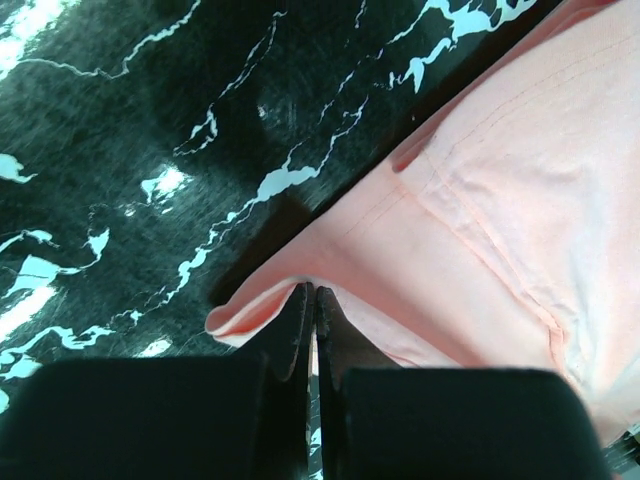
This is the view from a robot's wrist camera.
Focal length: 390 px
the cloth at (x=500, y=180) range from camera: 0.19 metres
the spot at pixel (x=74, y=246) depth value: 0.16 metres
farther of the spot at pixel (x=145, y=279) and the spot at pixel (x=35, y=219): The spot at pixel (x=145, y=279)
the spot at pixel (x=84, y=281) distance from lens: 0.17 metres
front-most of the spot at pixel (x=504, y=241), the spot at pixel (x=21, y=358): The spot at pixel (x=21, y=358)
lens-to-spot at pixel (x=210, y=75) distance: 0.13 metres
